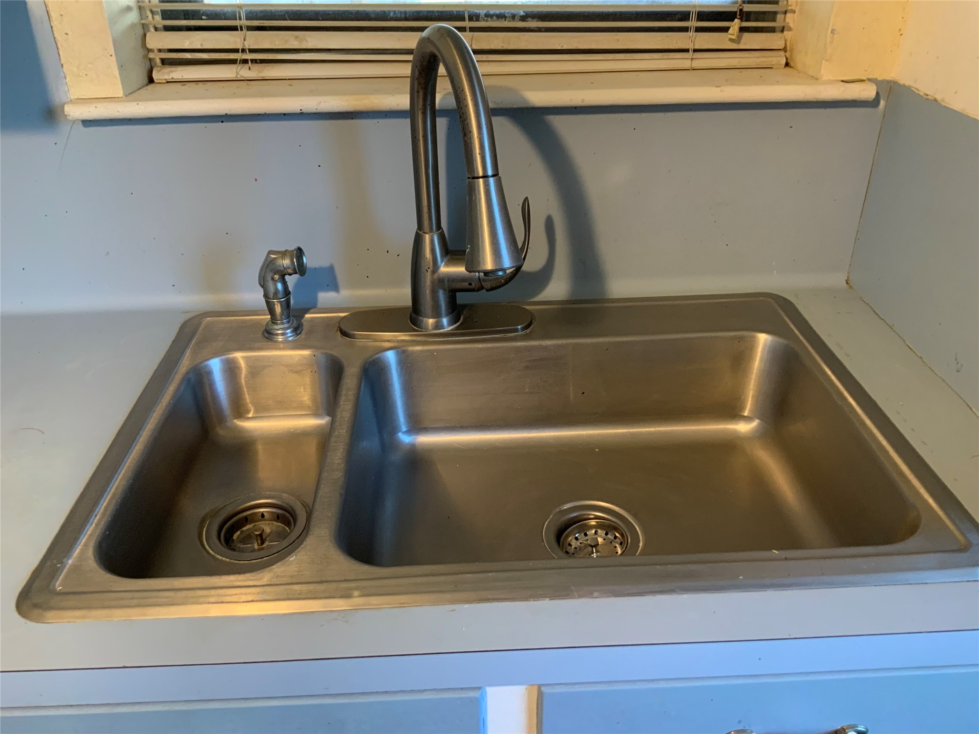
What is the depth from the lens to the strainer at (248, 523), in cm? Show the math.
Edge pixels: (201, 543), (308, 513)
Physical span parallel to the image plane ≈ 12.4 cm
Span in pixels = √((308 - 201)² + (543 - 513)²) = 111 px
Focal length ≈ 820 px
Depth = focal length × physical span / span in pixels = 820 × 12.4 / 111 = 91.6 cm
